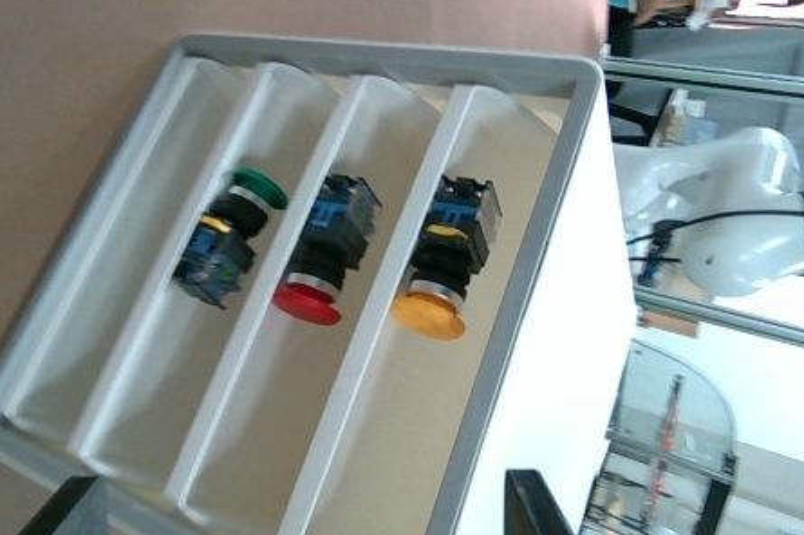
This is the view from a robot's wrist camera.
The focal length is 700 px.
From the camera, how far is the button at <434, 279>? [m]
0.336 m.
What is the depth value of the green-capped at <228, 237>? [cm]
39.0 cm.
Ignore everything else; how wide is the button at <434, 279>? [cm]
3.6 cm.
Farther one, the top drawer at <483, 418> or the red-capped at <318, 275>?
The red-capped.
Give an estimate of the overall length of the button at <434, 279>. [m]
0.084 m.
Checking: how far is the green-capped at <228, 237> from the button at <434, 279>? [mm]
122 mm.
